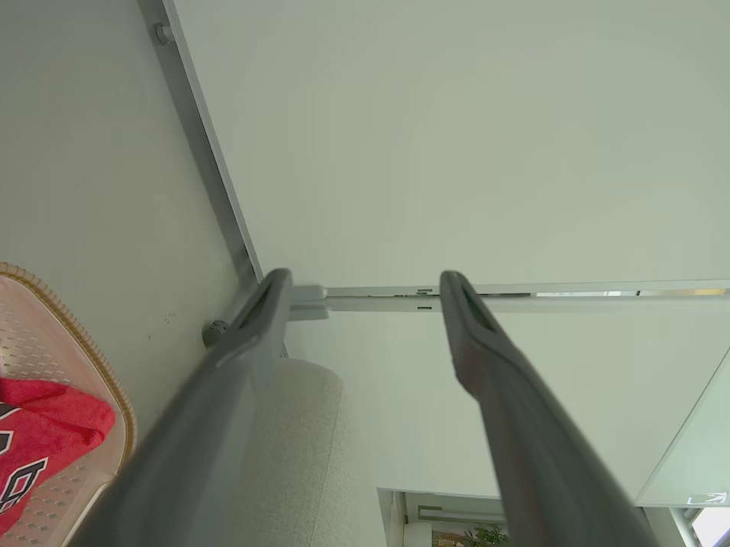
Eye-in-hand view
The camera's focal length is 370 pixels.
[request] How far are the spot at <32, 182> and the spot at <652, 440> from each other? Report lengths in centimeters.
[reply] Roughly 159.4 cm.
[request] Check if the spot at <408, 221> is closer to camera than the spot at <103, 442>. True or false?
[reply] False.
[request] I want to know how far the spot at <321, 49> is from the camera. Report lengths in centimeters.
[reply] Roughly 61.7 cm.
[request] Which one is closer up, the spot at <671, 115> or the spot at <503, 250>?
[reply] The spot at <671, 115>.
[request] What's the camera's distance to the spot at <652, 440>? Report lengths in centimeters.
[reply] Roughly 113.0 cm.
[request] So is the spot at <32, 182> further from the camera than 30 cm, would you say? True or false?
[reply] True.
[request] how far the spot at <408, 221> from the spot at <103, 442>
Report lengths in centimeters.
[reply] Roughly 62.8 cm.
